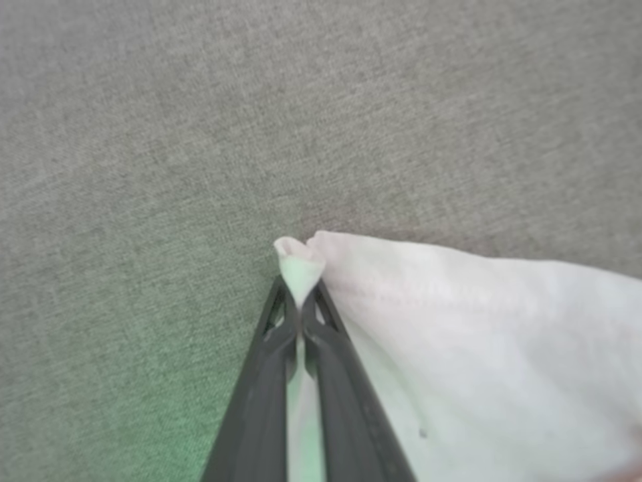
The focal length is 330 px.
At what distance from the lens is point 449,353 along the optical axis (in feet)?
0.323

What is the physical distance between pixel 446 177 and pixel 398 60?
39 millimetres

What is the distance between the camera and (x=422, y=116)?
103 mm

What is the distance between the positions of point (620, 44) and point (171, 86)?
0.476 ft

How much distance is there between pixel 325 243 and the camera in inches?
3.85

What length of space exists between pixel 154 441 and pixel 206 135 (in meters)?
0.094

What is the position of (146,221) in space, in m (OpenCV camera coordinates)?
(-0.052, -0.006, 0.095)

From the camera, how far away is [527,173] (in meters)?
0.104

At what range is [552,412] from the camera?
0.328 feet

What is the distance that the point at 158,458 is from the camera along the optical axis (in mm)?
93

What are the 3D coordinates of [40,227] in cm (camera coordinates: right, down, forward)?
(-8.6, -0.4, 9.4)

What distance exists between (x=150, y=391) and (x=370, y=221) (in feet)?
0.275

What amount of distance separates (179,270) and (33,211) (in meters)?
0.050

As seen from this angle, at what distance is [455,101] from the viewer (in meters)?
0.103

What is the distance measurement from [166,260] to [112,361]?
1.37 inches

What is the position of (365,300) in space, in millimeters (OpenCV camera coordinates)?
(13, 18, 98)

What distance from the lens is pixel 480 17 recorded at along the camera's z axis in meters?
0.106

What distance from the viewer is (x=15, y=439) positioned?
0.295 ft
